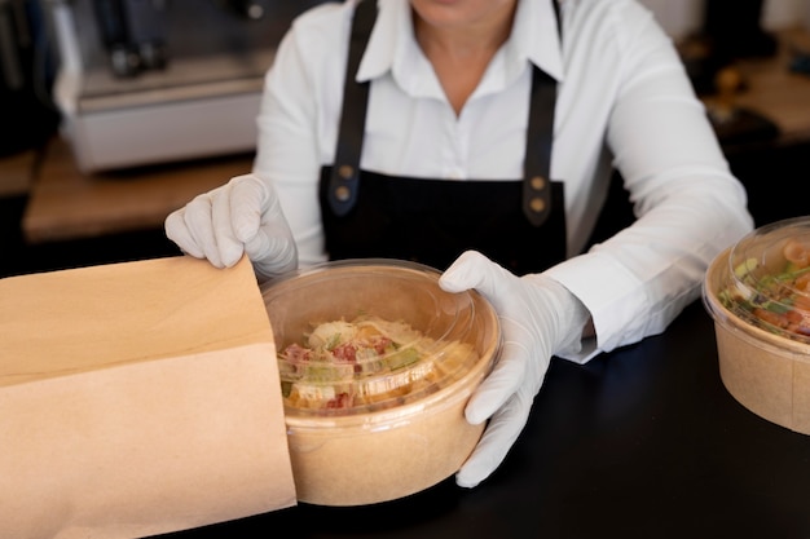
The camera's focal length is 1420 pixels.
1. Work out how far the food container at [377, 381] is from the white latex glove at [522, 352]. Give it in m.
About 0.105 m
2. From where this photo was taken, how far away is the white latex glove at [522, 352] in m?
About 0.902 m
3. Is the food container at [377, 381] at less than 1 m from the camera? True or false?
True
